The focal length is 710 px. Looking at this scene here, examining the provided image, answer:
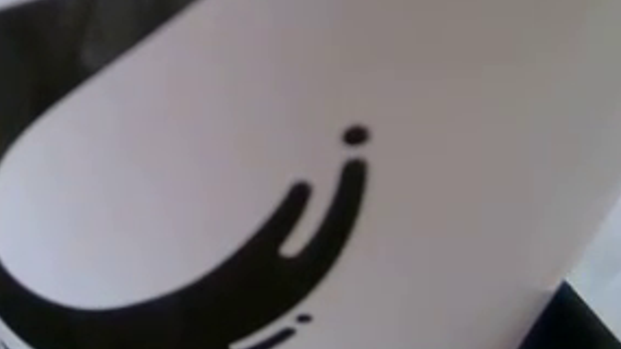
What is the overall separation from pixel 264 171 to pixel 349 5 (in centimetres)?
1.3

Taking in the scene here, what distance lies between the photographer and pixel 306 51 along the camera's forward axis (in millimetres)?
48

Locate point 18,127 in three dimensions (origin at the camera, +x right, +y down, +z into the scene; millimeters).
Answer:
(-22, -4, 51)

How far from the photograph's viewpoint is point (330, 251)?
0.056m

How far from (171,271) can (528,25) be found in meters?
0.031

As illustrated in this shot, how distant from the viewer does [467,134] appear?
0.175ft

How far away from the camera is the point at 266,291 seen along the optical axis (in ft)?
0.189

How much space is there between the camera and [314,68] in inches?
1.90

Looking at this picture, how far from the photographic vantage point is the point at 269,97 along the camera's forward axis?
0.160 ft

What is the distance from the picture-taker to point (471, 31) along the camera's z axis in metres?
0.049

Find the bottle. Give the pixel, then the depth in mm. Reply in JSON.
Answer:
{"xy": [319, 112], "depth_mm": 50}

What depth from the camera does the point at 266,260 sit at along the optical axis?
0.184 ft

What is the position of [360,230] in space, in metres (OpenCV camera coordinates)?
(0.003, 0.004, 0.056)
